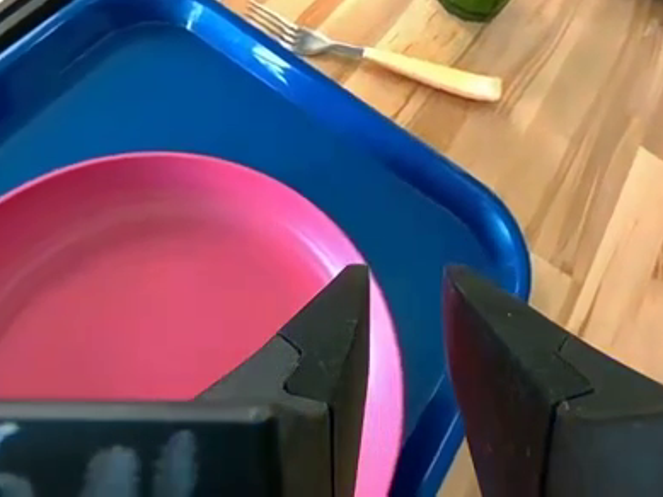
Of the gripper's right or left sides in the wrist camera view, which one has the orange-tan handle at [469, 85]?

right

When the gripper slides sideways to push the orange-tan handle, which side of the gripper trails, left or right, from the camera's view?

left

